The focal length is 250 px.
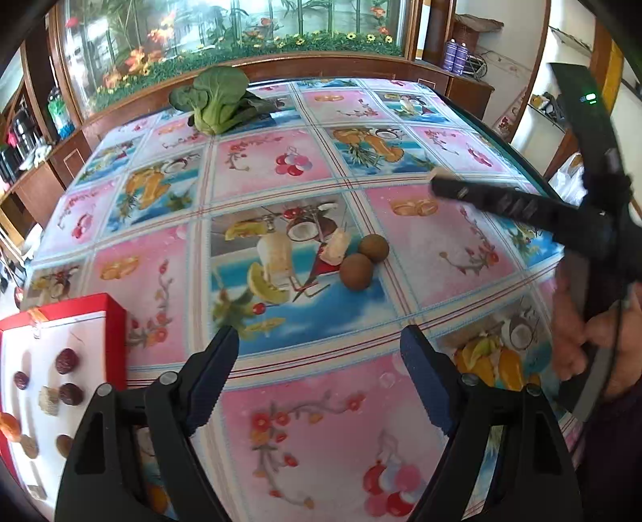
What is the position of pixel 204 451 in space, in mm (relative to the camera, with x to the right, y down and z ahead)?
(-68, 113, 105)

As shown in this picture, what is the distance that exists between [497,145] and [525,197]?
408mm

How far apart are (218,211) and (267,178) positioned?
61mm

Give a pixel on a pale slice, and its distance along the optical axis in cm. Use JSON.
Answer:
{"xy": [336, 249], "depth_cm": 16.7}

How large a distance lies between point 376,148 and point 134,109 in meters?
1.19

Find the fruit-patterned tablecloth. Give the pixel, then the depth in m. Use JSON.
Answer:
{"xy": [401, 141], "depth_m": 0.293}

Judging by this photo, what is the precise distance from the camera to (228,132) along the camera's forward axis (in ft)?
0.99

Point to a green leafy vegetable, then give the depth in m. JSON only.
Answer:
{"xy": [216, 100], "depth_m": 0.260}

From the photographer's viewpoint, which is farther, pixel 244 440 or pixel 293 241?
pixel 293 241

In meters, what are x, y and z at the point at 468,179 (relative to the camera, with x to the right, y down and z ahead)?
(0.187, -0.107, 0.254)

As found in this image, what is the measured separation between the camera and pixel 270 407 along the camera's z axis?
12.5cm

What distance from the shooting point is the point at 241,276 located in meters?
0.17

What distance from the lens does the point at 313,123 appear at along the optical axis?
0.31 meters

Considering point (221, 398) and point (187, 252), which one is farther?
point (187, 252)

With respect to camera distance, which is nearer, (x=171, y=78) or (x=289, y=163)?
(x=289, y=163)

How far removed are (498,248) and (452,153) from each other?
0.565ft

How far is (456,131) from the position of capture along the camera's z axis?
33.9 cm

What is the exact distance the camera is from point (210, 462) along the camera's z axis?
0.10 metres

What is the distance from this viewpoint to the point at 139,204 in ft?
0.73

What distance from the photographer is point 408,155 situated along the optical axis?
0.27 m

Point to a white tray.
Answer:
[92, 321]
